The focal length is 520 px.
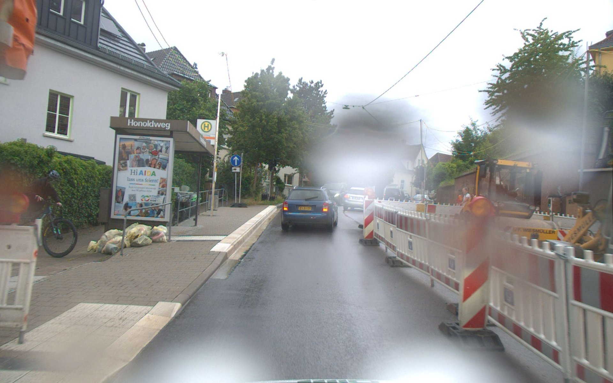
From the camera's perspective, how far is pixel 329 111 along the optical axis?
65.7 metres

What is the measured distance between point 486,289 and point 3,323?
4.61 metres

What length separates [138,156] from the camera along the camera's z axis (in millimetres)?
11976

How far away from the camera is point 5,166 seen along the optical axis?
443 inches

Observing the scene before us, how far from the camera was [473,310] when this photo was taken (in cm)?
532

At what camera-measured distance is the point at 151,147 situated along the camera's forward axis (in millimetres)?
12012

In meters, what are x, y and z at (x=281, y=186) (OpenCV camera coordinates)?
(-3.08, -0.16, 53.51)

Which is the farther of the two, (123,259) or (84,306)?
(123,259)

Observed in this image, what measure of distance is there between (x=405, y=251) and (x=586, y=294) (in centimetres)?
610

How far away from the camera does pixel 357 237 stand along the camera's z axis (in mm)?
15329

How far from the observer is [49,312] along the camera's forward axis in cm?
584

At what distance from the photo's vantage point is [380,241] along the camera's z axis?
1379 centimetres

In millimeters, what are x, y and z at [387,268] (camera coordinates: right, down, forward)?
(1437, 1458, 9818)

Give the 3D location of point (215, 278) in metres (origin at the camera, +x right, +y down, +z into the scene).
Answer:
(-1.58, 1.42, 8.48)

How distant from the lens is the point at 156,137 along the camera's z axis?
12.0 m

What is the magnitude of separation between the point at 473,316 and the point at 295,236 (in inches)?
414

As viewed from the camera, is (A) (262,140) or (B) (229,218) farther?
(A) (262,140)

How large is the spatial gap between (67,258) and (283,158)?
29.0 metres

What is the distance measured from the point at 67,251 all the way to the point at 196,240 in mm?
2775

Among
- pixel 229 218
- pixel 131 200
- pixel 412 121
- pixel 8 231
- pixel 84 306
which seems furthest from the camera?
pixel 412 121

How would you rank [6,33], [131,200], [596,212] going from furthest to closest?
[131,200] → [596,212] → [6,33]

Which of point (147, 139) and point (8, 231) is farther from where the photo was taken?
point (147, 139)

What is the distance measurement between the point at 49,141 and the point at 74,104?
1.91 meters
